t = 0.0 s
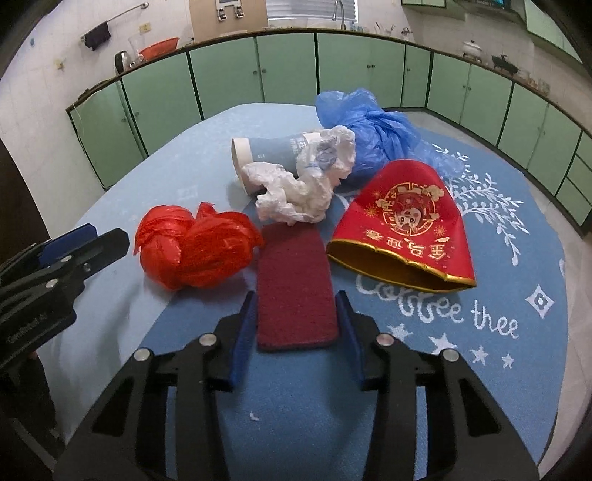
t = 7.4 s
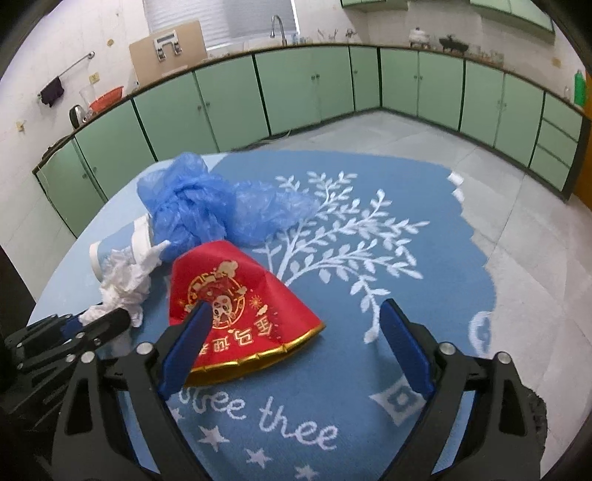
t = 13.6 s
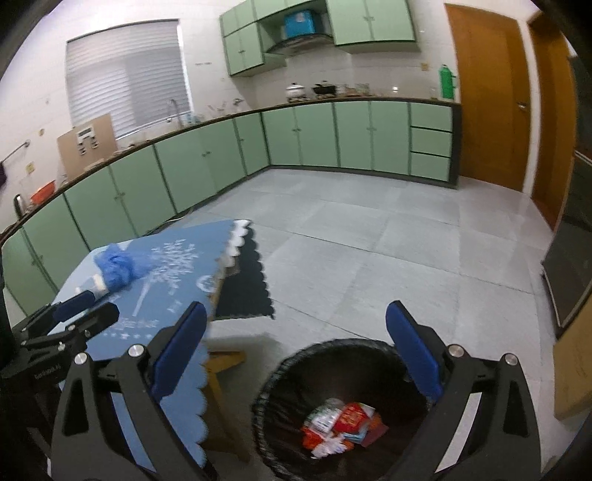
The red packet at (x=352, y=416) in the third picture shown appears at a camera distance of 44.5 centimetres.
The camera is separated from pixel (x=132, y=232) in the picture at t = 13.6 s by 149.5 centimetres.
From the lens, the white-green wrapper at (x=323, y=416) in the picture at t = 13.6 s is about 46.5 centimetres away.
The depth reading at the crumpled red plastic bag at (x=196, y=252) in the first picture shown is 11.4 centimetres.
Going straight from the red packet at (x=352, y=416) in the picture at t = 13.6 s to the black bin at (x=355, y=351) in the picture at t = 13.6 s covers 21.9 centimetres.
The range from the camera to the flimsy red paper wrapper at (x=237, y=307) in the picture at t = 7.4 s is 12.8 centimetres.
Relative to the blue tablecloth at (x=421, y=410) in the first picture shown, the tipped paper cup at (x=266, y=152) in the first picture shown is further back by 8.2 centimetres.
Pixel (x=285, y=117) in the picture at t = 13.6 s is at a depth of 218.6 centimetres.
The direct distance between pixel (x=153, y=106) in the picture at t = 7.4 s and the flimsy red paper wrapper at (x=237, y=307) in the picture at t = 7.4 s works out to 152.9 centimetres.
